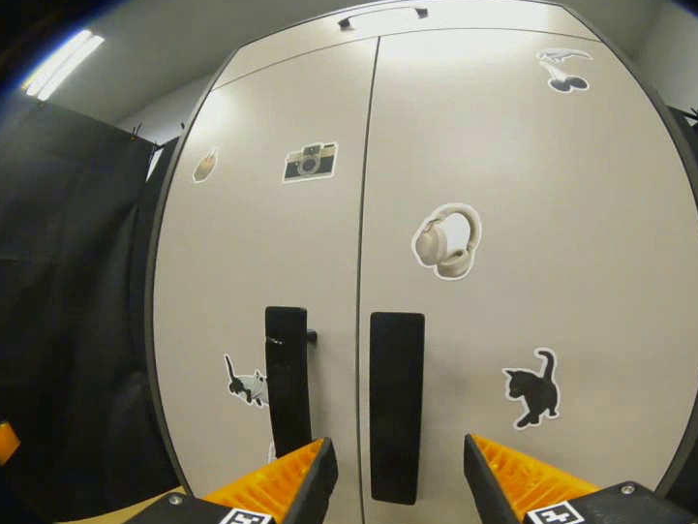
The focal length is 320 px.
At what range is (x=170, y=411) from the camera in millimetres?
280

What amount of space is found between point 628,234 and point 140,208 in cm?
137.9

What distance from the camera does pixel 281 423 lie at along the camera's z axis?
17.4 cm

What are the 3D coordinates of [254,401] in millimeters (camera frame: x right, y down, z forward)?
(-85, 130, 231)

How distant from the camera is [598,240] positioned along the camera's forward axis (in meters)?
0.153

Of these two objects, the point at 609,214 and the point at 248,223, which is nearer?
the point at 609,214

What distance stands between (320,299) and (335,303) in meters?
0.012

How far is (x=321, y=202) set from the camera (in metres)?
0.237

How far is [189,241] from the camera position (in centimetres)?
29.6

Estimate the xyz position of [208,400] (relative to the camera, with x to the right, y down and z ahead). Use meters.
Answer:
(-0.143, 0.145, 0.253)

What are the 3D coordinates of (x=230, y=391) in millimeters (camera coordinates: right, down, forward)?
(-111, 127, 242)

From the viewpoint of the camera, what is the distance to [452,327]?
18.3 centimetres

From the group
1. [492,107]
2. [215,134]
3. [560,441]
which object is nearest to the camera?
[560,441]

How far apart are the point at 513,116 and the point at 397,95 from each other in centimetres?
10.1

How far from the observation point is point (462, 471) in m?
0.158

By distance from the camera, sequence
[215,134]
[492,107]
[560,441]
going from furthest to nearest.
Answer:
[215,134]
[492,107]
[560,441]

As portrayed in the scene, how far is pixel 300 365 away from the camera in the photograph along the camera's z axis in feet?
0.578

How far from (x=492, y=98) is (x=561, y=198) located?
11.3 cm

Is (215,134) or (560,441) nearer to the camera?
(560,441)

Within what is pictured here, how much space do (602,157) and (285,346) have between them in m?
0.267

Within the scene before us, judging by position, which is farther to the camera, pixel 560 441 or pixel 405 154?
pixel 405 154

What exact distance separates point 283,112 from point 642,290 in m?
0.356

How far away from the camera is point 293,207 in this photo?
247 millimetres
